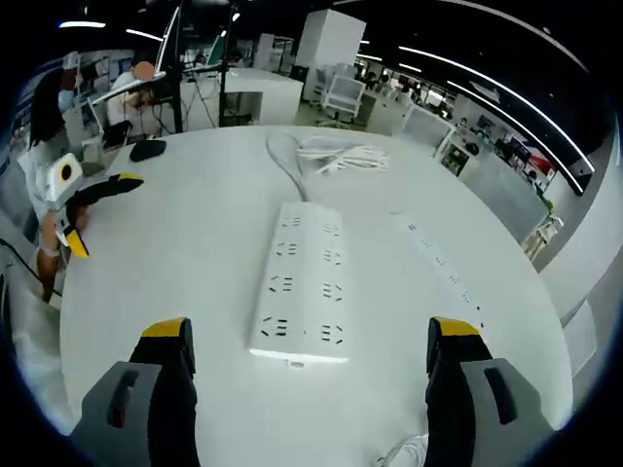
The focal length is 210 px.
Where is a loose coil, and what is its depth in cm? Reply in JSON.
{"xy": [336, 156], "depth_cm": 40.1}
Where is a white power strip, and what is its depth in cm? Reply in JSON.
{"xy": [297, 282], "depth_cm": 20.6}
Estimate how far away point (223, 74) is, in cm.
108.2
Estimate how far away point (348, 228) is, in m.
0.319
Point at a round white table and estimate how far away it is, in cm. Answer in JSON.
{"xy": [175, 253], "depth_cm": 22.2}
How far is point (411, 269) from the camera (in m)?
0.287
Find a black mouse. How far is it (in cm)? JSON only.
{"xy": [148, 149], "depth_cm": 34.3}
